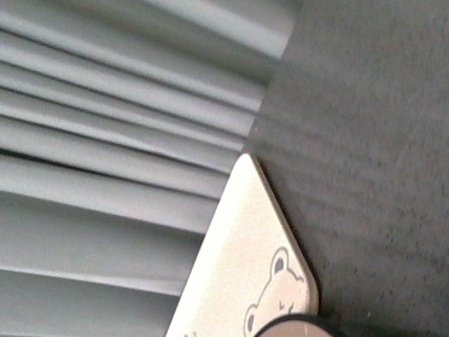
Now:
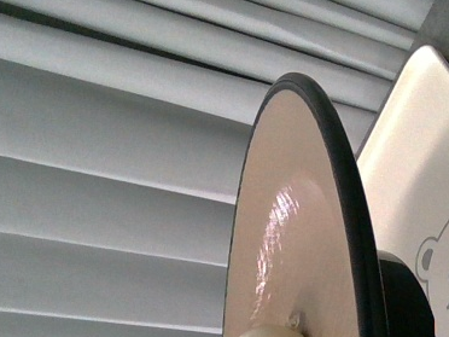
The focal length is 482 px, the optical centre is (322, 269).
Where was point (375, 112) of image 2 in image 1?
[217, 200]
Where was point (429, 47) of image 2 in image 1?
[249, 156]
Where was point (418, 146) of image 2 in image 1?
[243, 232]
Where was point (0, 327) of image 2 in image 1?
out of view
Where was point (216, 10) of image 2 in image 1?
[69, 122]
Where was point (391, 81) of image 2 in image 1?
[228, 176]
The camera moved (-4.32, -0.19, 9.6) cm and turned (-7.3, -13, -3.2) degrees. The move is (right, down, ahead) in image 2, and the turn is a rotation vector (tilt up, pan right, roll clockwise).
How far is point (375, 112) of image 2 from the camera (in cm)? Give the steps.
Match in image 1: (217, 200)
Lens distortion: small
Without the rotation = (217, 200) rotated by (7.3, 13, 3.2) degrees = (332, 135)
Parallax in x = 332 − 375 = -43 px
Pixels from centre = 332 − 322 = 10 px
Depth = (focal length × move right − pixels from centre × move ahead) ÷ parallax = (482 × (-4.32) − 10 × 9.6) ÷ (-43) = (-2082.24 − 96) ÷ (-43) = -2178.24 ÷ (-43) = 50.7 cm
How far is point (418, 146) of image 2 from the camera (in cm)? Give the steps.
Match in image 1: (243, 232)
Lens distortion: small
Without the rotation = (243, 232) rotated by (7.3, 13, 3.2) degrees = (357, 168)
Parallax in x = 357 − 418 = -61 px
Pixels from centre = 357 − 322 = 35 px
Depth = (focal length × move right − pixels from centre × move ahead) ÷ parallax = (482 × (-4.32) − 35 × 9.6) ÷ (-61) = (-2082.24 − 336) ÷ (-61) = -2418.24 ÷ (-61) = 39.6 cm
